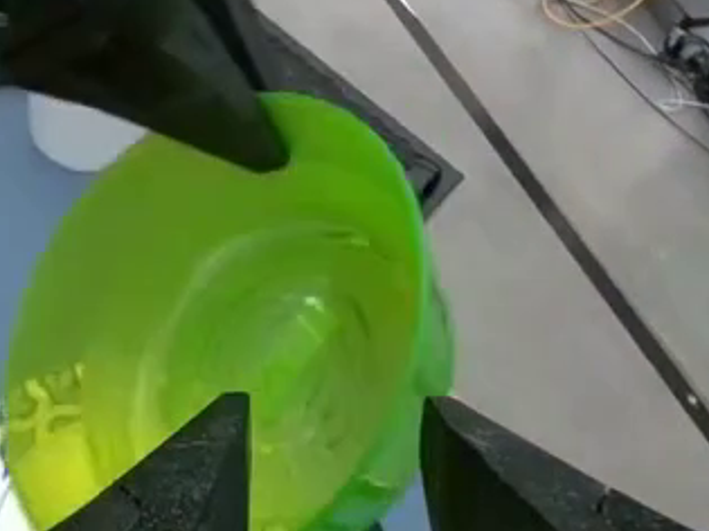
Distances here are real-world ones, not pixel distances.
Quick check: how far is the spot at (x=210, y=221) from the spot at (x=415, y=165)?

About 0.78 m.

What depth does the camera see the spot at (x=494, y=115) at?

About 2.45 m.

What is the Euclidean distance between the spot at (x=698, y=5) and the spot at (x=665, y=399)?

About 1.99 m.

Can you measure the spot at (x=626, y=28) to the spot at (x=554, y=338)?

About 1.75 m.

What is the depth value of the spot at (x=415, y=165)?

About 0.97 m.

